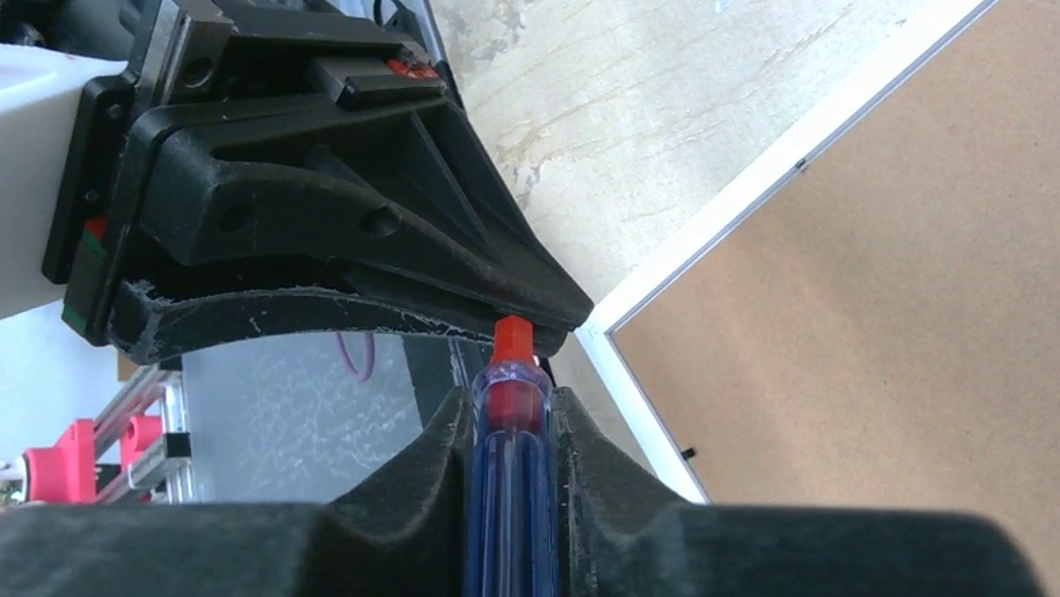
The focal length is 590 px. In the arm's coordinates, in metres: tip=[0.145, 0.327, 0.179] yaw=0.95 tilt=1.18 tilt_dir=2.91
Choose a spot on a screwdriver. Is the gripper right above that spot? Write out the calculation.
Screwdriver: at (526, 447)
Going straight down, the gripper lands at: (756, 403)
Offset right in the image ≈ 0.026 m, after correcting for the viewing angle (in raw pixels, the point is left of the landing spot)
Offset up in the image ≈ -0.011 m
Image right, in the arm's axes = (cos(yaw), sin(yaw)) = (cos(0.95), sin(0.95)) = (0.582, 0.813)
Image up, in the arm's axes = (-sin(yaw), cos(yaw)) = (-0.813, 0.582)
Move = offset right × image right + offset up × image up = 0.026 × (0.582, 0.813) + (-0.011) × (-0.813, 0.582) = (0.024, 0.015) m
Target = tip + move = (0.145, 0.327) + (0.024, 0.015) = (0.169, 0.342) m
Length of the move = √(0.024² + 0.015²) = 0.028 m
Lined up (within 0.02 m)? 0.028 ≥ 0.02, so no
